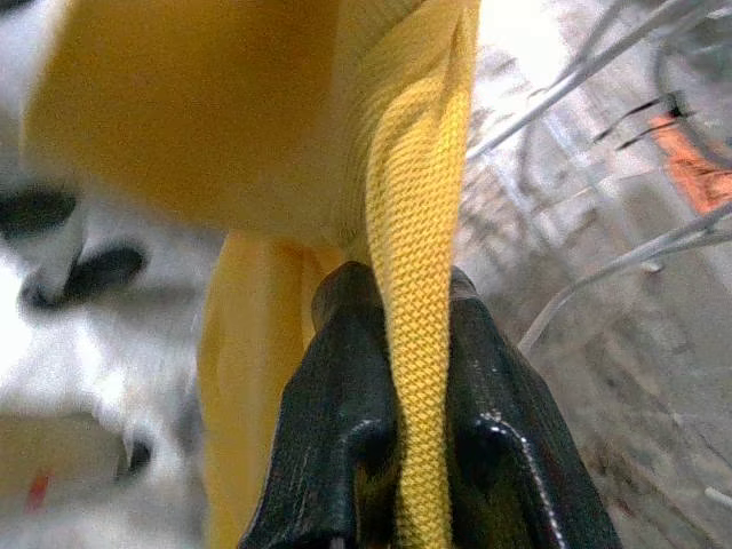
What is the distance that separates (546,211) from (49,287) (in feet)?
3.294

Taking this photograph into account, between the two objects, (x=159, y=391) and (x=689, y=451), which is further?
(x=689, y=451)

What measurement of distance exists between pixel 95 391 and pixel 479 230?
0.782 metres

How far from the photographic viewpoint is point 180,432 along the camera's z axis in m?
0.730

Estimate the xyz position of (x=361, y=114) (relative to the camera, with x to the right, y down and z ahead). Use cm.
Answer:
(-0.1, -2.3, 6.8)

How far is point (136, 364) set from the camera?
2.439 ft

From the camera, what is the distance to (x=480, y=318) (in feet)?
0.216

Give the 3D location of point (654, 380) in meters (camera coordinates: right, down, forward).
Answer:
(0.653, 0.252, 1.047)

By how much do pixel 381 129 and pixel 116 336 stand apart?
0.799 m

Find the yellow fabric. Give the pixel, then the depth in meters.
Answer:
(414, 286), 0.061 meters

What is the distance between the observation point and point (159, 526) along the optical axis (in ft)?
2.249

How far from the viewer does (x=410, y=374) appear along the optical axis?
0.198 feet

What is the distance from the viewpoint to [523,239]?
1051mm

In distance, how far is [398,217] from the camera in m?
0.061

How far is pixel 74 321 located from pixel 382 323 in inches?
32.33

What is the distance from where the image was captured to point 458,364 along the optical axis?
6.1 cm

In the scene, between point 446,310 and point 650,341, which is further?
point 650,341

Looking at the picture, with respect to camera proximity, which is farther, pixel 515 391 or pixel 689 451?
pixel 689 451
